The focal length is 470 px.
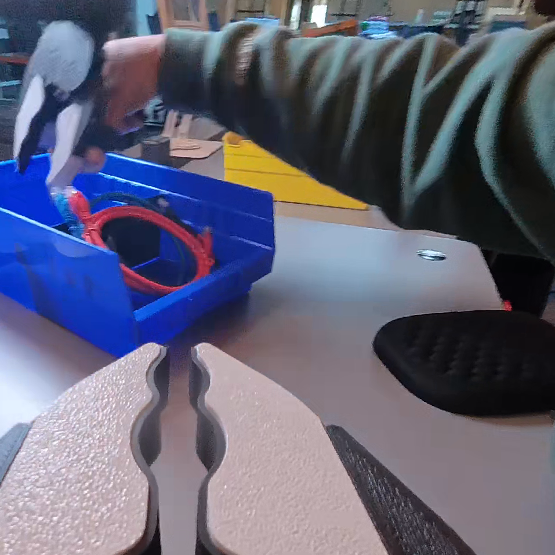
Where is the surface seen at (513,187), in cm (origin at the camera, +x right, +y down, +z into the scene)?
(15.8, -5.5, 39.7)

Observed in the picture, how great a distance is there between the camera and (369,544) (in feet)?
0.225

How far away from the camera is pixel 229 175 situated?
94.9cm

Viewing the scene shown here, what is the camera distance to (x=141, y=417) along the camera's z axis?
9.0 centimetres

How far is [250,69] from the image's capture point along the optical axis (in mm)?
451

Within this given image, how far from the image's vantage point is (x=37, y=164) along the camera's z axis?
546mm

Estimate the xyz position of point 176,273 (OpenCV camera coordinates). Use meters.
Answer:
(-0.121, -0.002, 0.534)

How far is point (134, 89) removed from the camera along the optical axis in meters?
0.461

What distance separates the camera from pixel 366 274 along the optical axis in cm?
60.5

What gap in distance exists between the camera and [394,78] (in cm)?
43.2

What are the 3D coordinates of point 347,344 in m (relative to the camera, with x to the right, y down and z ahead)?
(0.058, 0.067, 0.453)

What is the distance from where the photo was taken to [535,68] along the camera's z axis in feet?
1.298
